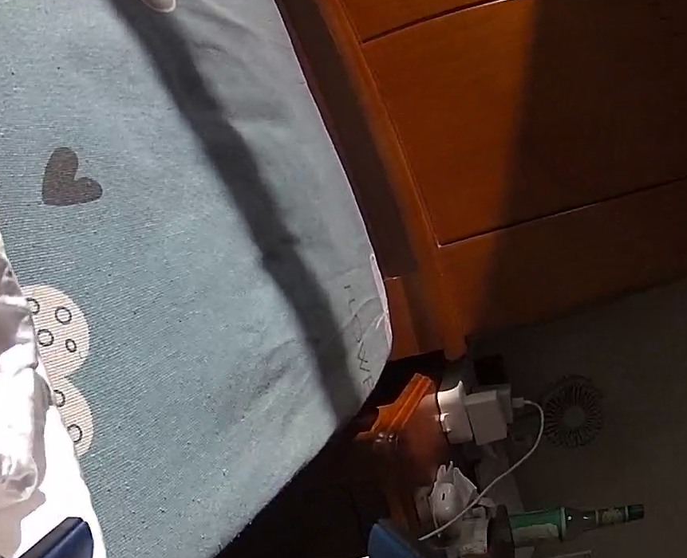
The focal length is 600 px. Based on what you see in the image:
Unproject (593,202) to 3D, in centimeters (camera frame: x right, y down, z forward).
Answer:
(29.3, -9.8, 65.9)

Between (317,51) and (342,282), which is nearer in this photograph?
(342,282)

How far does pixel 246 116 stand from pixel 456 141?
0.280 metres

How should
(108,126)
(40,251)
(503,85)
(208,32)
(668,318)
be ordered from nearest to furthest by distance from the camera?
(40,251) < (108,126) < (208,32) < (503,85) < (668,318)

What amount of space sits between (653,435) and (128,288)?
75.4cm

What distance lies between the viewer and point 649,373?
755 mm

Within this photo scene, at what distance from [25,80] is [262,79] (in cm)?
30.5

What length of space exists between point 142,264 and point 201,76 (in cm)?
19.5

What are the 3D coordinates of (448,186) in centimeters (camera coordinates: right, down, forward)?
(12.2, -10.9, 68.5)

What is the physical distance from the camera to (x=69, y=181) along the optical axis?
11.03 inches

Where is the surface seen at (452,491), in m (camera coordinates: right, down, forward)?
(0.125, 0.226, 0.623)

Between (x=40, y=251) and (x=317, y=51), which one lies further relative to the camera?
(x=317, y=51)

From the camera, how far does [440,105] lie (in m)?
0.672

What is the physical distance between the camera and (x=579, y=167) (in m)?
0.656

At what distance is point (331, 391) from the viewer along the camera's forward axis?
1.645 feet

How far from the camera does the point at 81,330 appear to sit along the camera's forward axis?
0.860 feet

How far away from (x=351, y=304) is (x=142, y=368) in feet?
1.057

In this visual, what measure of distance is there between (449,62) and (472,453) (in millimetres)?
481

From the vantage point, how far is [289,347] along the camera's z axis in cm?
44.9

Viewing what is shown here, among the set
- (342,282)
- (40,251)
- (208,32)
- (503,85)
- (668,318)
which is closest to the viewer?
(40,251)

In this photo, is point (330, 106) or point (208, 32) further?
point (330, 106)

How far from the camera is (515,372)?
0.811m

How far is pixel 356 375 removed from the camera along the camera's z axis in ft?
1.846
